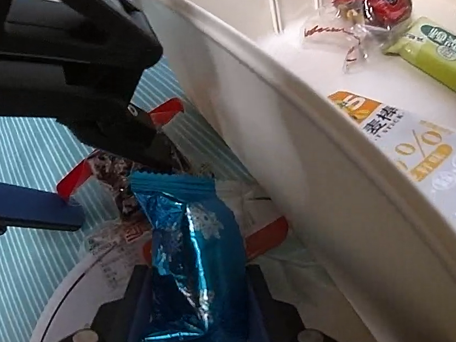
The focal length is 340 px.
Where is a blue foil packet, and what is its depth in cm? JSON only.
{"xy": [199, 258], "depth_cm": 10.0}
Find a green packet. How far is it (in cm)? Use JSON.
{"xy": [428, 46], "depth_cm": 14.9}
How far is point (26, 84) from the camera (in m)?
0.074
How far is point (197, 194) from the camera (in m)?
0.118
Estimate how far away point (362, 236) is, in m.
0.068
